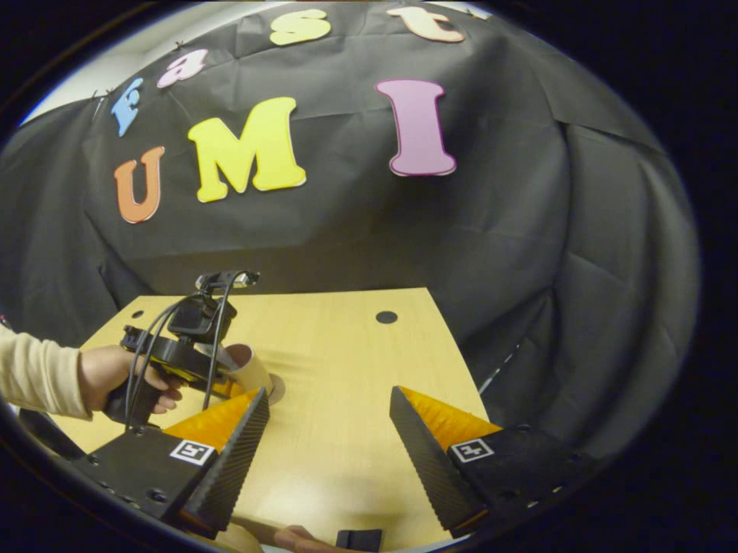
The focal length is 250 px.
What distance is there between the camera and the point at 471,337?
71.2cm

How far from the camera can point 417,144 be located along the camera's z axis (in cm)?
49.1

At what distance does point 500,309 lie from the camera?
0.65 meters

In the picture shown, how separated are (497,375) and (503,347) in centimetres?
16.0

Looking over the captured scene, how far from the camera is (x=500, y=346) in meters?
0.72

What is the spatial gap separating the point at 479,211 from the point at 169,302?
1012mm

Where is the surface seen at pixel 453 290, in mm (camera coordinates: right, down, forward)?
(242, 44, 670)

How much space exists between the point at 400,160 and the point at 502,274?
1.383 feet

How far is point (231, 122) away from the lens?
18.71 inches

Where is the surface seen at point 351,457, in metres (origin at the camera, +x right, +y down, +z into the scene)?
(-0.011, 0.279, 0.249)

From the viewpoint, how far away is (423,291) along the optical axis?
0.69 meters

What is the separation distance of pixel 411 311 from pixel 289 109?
26.33 inches

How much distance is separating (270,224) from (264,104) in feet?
1.31

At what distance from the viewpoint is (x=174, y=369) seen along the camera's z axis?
7.12 inches

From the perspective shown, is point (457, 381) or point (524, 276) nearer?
point (457, 381)

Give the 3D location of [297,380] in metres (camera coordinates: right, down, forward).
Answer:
(-0.123, 0.212, 0.391)

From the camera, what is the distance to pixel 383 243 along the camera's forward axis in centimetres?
63.1

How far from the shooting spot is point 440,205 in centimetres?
56.7

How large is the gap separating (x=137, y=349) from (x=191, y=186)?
630 mm

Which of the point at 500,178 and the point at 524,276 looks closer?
the point at 500,178

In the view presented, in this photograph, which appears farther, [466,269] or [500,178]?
[466,269]

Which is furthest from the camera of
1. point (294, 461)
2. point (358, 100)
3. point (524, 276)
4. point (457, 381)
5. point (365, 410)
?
point (524, 276)

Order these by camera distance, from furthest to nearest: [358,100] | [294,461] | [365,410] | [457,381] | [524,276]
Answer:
[524,276]
[358,100]
[457,381]
[365,410]
[294,461]
